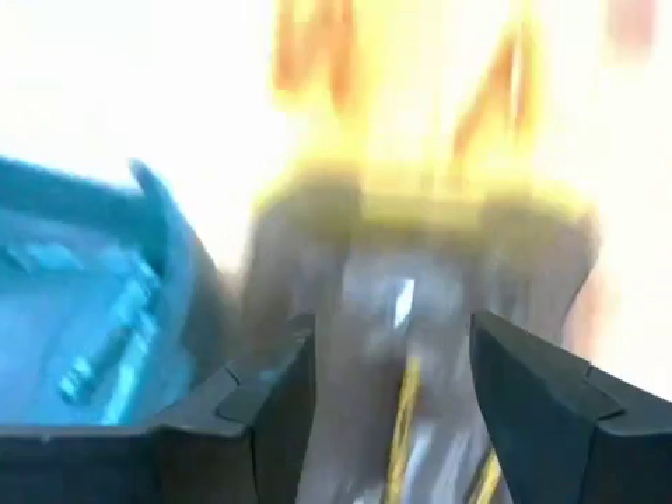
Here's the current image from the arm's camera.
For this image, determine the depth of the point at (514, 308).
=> 243 mm
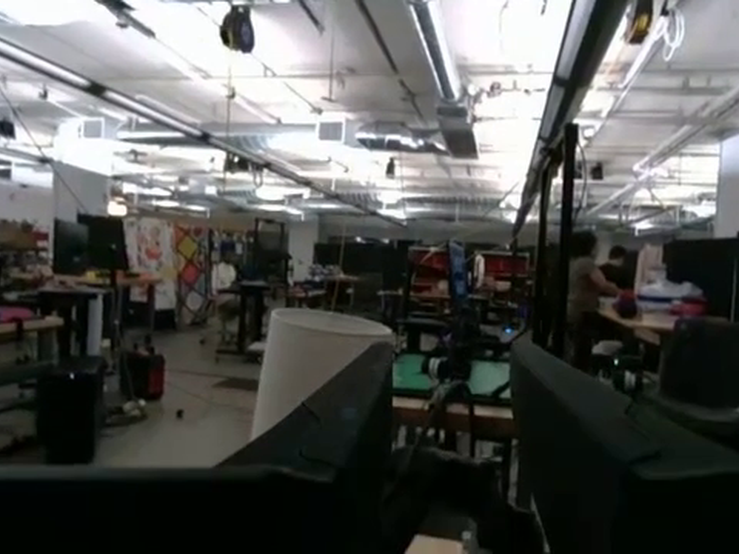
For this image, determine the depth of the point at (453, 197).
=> 6026 mm
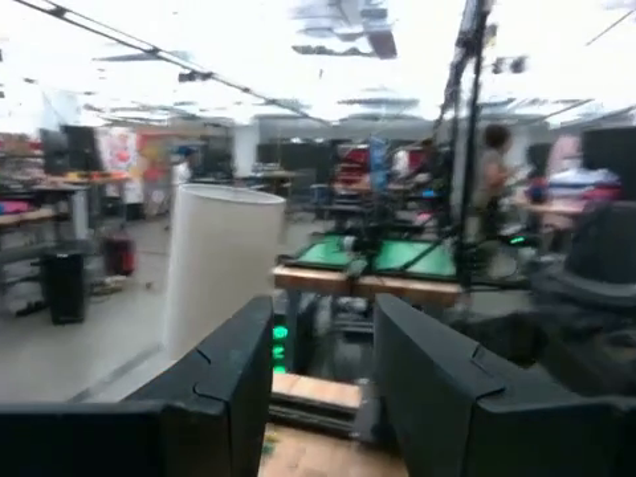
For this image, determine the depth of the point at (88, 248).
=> 3453 mm
